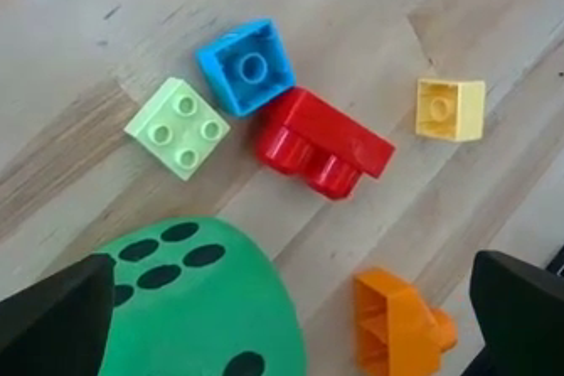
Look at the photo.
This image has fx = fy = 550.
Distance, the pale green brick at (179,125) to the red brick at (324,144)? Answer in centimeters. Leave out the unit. 6.8
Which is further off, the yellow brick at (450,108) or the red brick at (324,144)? yellow brick
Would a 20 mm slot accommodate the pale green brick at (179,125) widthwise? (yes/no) No.
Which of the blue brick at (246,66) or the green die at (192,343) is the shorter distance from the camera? green die
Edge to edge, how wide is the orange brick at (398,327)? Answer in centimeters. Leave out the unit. 6.6
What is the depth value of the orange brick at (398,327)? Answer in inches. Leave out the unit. 11.9
